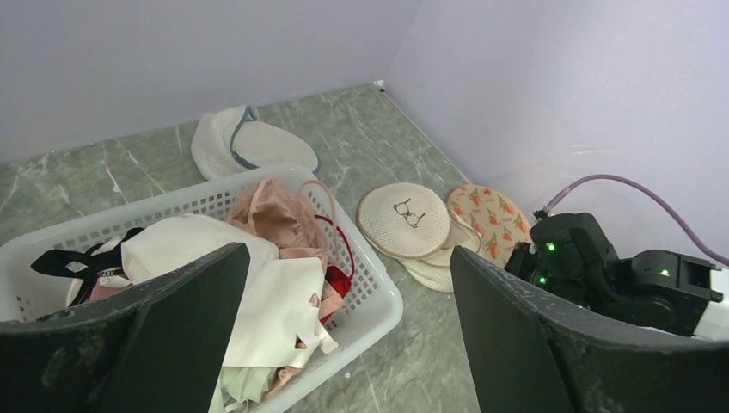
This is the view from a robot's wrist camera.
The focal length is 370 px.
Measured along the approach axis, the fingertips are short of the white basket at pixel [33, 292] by 0.064 m.
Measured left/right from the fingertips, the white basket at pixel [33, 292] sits 0.286 m to the left.
